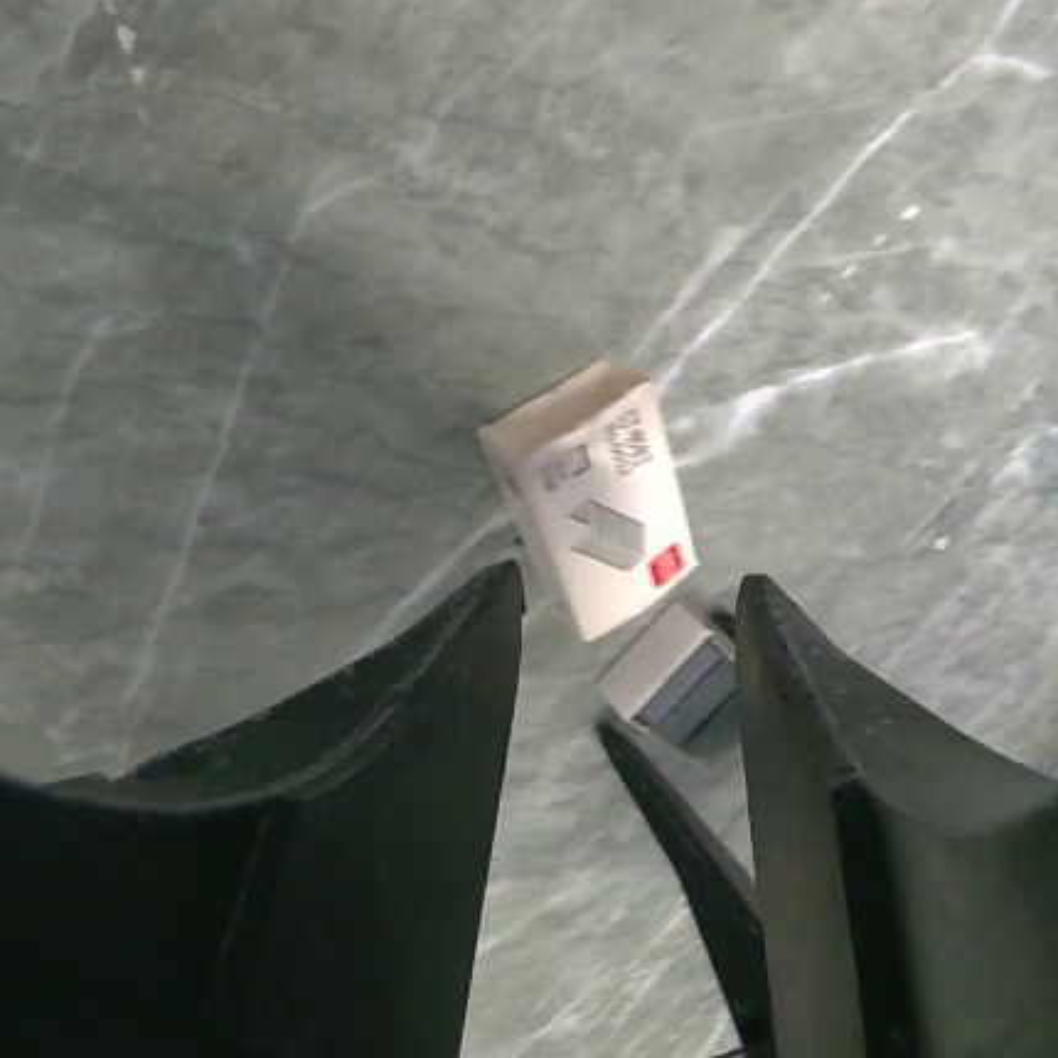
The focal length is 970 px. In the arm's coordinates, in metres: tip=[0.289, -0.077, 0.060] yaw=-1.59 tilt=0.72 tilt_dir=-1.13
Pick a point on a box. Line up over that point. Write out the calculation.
Box: at (579, 456)
Spot straight below the gripper: (499, 472)
Offset right in the image ≈ 0.013 m
Offset up in the image ≈ 0.002 m
Image right, in the arm's axes = (cos(yaw), sin(yaw)) = (cos(-1.59), sin(-1.59)) = (-0.019, -1.000)
Image up, in the arm's axes = (-sin(yaw), cos(yaw)) = (1.000, -0.019)
Move = offset right × image right + offset up × image up = 0.013 × (-0.019, -1.000) + 0.002 × (1.000, -0.019) = (0.002, -0.013) m
Goal = tip + move = (0.289, -0.077) + (0.002, -0.013) = (0.291, -0.090) m
Distance to move = √(0.002² + (-0.013)²) = 0.013 m
Lined up before moving (within 0.02 m)? 0.013 < 0.02, so yes
